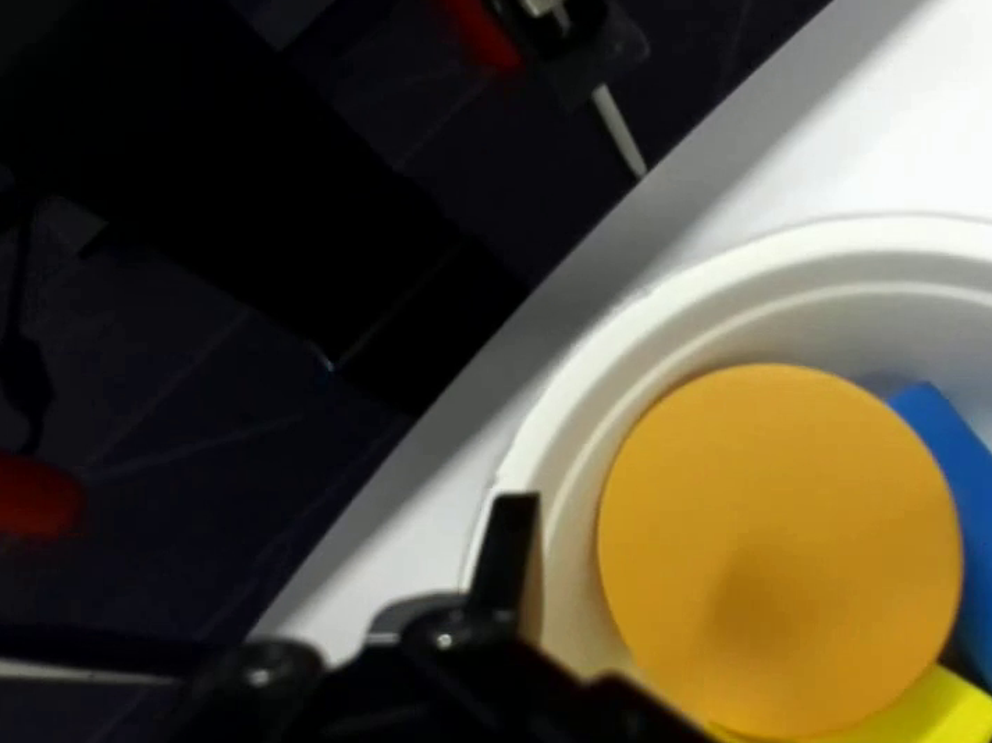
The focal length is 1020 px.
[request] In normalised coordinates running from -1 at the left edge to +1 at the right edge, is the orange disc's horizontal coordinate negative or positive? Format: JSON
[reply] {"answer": "positive"}
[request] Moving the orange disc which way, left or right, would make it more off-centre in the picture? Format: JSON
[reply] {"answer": "right"}
